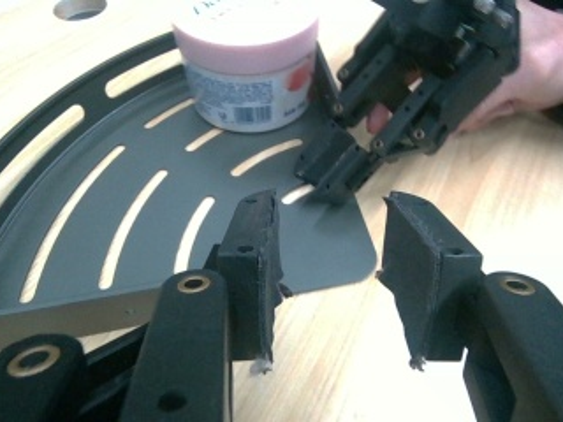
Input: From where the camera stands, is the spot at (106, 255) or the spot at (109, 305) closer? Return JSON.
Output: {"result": "spot at (109, 305)"}
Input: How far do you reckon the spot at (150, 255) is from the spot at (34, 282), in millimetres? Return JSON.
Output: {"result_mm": 63}
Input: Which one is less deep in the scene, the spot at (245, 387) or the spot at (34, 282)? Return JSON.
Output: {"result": "spot at (245, 387)"}
